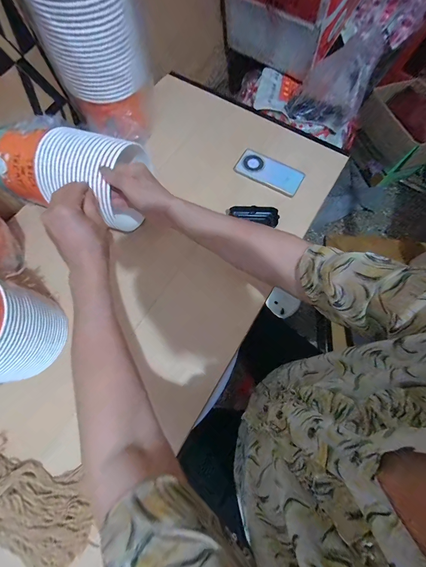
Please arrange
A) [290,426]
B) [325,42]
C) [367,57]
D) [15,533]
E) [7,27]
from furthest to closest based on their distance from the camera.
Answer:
[325,42] > [367,57] > [7,27] > [15,533] > [290,426]

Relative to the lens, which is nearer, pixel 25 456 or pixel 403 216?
pixel 25 456

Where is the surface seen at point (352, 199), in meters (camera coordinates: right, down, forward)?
(0.839, -0.508, 1.467)

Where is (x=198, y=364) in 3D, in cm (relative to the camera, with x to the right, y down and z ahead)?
(-3.0, 17.0, 51.0)

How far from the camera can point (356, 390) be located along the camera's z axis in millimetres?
264

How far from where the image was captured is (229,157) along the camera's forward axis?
2.817 ft

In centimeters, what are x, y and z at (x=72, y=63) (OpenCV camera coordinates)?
(-27.3, -43.0, 47.5)

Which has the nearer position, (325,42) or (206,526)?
(206,526)

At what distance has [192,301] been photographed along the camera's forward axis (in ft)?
1.85

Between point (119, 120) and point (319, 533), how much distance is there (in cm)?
73.4

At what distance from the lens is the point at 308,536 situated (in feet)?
0.58

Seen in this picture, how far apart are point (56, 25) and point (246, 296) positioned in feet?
2.02

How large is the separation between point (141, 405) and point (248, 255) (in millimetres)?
244

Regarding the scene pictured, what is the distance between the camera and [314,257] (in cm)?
33.6

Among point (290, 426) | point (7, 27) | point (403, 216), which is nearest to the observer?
point (290, 426)

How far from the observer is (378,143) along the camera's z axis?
133.3 cm

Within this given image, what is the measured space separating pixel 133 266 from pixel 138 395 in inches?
12.81

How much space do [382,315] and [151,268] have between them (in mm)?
436

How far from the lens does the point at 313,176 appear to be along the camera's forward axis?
726mm

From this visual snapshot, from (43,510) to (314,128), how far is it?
125.0 centimetres

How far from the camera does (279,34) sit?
0.85 metres

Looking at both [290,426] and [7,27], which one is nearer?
[290,426]

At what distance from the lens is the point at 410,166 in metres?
1.36
